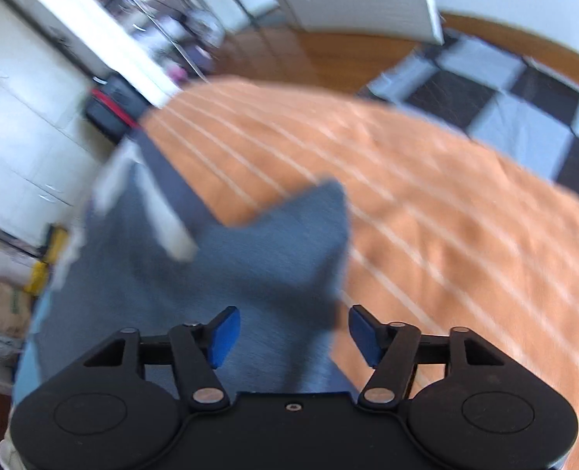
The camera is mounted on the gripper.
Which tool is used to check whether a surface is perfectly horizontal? A spirit level
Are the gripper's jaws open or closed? Open
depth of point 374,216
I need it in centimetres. 19.2 cm
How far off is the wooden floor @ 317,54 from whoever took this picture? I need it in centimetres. 113.9 cm
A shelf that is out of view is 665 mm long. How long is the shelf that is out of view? 665 mm
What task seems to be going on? Handling or folding a cloth
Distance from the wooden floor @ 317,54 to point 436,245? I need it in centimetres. 128.4 cm
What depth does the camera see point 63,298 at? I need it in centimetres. 39.1 cm
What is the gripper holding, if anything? The gripper does not appear to be holding anything.
